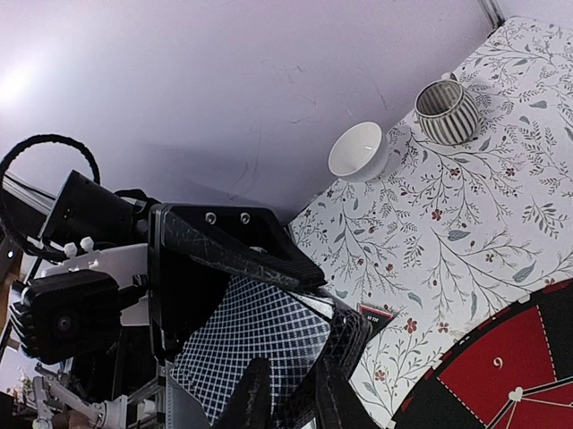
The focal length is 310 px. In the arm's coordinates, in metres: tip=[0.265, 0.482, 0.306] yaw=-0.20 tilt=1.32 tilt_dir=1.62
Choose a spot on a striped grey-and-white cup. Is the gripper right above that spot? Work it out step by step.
Striped grey-and-white cup: pixel (444, 116)
Going straight down, the gripper lands at: (300, 370)
Offset right in the image ≈ 0.110 m
Offset up in the image ≈ 0.338 m
Image right, in the arm's axes = (cos(yaw), sin(yaw)) = (cos(-0.20), sin(-0.20)) = (0.980, -0.199)
Image up, in the arm's axes = (-sin(yaw), cos(yaw)) = (0.199, 0.980)
Move = offset right × image right + offset up × image up = 0.110 × (0.980, -0.199) + 0.338 × (0.199, 0.980) = (0.175, 0.309) m
Goal = tip + move = (0.265, 0.482) + (0.175, 0.309) = (0.440, 0.791) m
Length of the move = √(0.175² + 0.309²) = 0.355 m
Lined up (within 0.02 m)? 0.355 ≥ 0.02, so no
